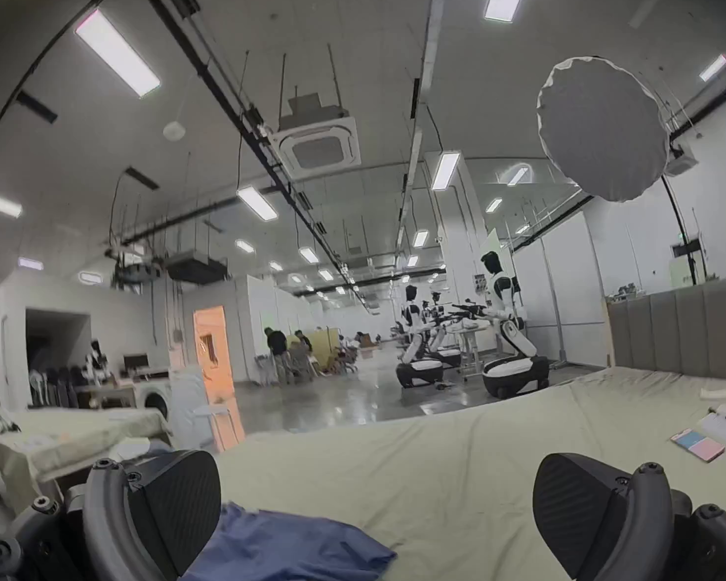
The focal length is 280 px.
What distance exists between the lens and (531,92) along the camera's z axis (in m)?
4.350

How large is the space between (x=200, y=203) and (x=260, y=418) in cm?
611.3

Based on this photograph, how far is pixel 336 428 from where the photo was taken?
1.177 metres

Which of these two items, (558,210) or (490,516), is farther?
(558,210)

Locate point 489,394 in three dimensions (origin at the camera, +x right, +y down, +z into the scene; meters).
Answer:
(1.440, 1.169, 2.831)

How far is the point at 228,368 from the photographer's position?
24.198ft

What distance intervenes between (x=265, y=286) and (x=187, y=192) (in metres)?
3.749

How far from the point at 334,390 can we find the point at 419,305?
2.365 meters

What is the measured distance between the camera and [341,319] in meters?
9.110

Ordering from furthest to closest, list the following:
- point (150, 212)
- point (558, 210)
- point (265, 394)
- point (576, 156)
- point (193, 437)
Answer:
point (558, 210), point (150, 212), point (265, 394), point (193, 437), point (576, 156)

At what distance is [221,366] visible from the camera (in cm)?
744.1

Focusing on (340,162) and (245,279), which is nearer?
(340,162)

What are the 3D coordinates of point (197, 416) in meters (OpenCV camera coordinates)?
(-1.414, 1.019, 1.936)

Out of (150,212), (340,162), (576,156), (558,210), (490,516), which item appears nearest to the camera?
(490,516)

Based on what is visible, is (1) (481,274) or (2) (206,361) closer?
(1) (481,274)

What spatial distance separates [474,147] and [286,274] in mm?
7095

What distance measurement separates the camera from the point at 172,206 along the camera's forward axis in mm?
6574

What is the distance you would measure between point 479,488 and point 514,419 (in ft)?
1.607

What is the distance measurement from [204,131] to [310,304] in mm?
6249

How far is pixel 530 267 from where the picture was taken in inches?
151.91

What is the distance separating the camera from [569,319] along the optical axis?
2946mm

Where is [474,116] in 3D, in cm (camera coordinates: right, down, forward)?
(249.0, -410.2, 542.2)

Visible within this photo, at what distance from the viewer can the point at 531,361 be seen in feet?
8.156
